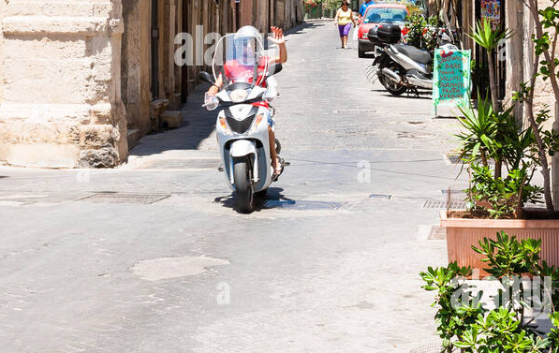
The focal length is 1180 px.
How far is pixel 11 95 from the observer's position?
579 inches

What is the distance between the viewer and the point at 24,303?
275 inches

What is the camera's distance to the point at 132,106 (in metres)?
17.8

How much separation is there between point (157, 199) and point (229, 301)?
4.55 meters

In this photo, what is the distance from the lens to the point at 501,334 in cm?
432

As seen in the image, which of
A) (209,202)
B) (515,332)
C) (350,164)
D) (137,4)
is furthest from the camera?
(137,4)

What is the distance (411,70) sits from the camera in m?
24.6

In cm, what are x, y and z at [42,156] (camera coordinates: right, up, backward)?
(-292, 24, -1448)

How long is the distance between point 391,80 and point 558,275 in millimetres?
20436

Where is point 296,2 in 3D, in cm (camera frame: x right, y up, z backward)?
(96, 980, -6616)

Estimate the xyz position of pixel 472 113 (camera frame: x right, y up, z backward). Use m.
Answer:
(1.30, 0.42, -8.00)

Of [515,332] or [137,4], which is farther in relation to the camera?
[137,4]

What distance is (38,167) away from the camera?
14.4 meters

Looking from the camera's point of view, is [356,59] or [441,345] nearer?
[441,345]

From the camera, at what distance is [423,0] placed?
136 feet

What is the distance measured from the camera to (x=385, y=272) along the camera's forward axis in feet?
26.7

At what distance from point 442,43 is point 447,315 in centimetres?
2051

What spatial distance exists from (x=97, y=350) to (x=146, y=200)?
5632mm

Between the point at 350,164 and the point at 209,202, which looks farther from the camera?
the point at 350,164

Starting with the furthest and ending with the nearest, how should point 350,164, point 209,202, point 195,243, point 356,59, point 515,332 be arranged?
1. point 356,59
2. point 350,164
3. point 209,202
4. point 195,243
5. point 515,332

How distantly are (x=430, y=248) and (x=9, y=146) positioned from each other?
720 cm

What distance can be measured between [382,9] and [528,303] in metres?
30.6

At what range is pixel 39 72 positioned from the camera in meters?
14.5
